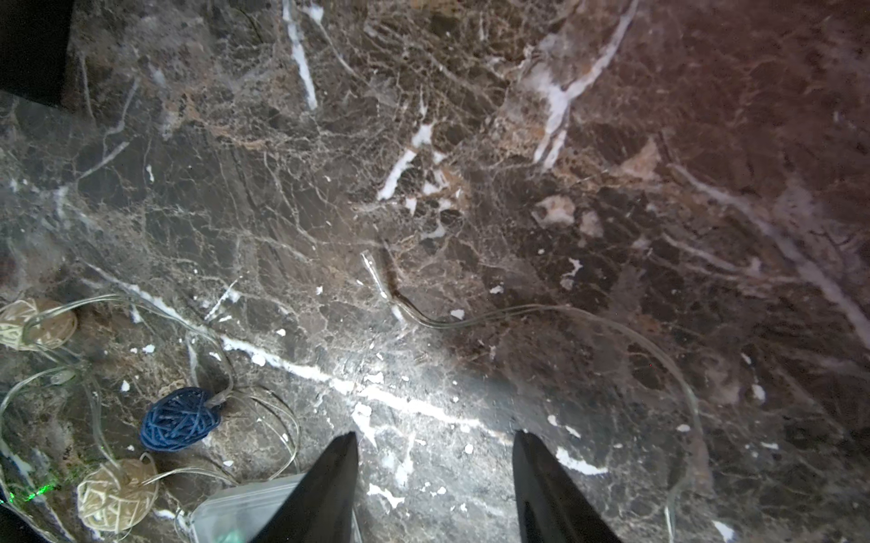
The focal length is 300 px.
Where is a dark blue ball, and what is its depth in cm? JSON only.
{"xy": [179, 421], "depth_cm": 15.2}
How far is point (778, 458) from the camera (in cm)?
11.6
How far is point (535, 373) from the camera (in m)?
0.134
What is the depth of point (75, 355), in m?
0.195
